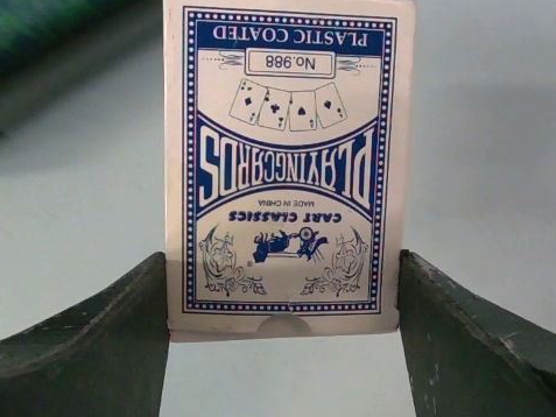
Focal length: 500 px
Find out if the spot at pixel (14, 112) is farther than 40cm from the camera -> no
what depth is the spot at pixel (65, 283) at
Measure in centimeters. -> 26cm from the camera.
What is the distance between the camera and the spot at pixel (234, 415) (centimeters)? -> Roughly 27cm.
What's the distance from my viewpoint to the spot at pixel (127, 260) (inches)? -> Looks like 10in.
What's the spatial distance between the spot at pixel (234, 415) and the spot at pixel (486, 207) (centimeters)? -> About 19cm, straight-line.
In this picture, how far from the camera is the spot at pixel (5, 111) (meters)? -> It's roughly 0.22m from the lens.
